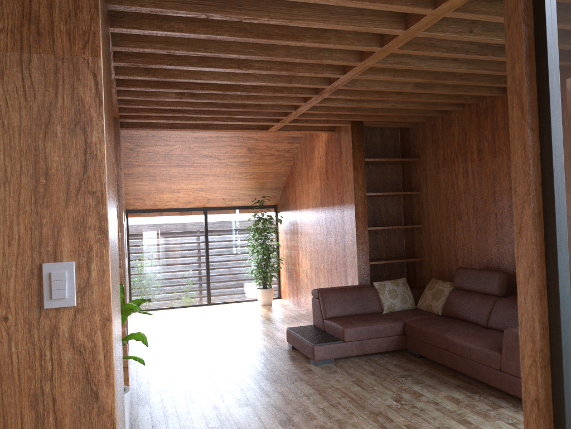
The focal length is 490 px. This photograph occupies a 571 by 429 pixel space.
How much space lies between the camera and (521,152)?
6.52 ft

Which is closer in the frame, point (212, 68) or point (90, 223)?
point (90, 223)

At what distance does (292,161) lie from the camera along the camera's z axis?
287 inches

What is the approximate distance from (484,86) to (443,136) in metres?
0.96

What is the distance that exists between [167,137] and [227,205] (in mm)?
1921

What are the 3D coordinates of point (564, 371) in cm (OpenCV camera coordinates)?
(104, 59, 191)

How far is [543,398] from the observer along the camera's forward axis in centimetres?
195

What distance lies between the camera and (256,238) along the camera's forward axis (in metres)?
7.57

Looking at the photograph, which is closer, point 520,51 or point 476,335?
point 520,51

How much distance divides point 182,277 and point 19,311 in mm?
6492

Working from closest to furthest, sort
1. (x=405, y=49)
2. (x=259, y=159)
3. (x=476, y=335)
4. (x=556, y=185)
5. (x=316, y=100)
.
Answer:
(x=556, y=185) < (x=405, y=49) < (x=476, y=335) < (x=316, y=100) < (x=259, y=159)

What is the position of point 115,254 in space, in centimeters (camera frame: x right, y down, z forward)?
(-70, 15, 193)

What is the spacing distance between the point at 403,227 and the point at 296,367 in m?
2.13

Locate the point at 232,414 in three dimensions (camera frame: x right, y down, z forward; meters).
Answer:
(-0.40, 1.31, 3.28)

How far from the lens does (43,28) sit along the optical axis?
4.56 ft

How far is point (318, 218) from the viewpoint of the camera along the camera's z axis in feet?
21.1

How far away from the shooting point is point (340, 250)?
5789 millimetres

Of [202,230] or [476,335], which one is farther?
[202,230]

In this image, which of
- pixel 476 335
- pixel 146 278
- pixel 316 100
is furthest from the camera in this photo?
pixel 146 278

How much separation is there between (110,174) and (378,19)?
1.77 m

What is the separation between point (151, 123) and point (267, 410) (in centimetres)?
320

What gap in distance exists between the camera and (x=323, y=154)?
6.17m

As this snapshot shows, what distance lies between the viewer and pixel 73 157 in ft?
4.62
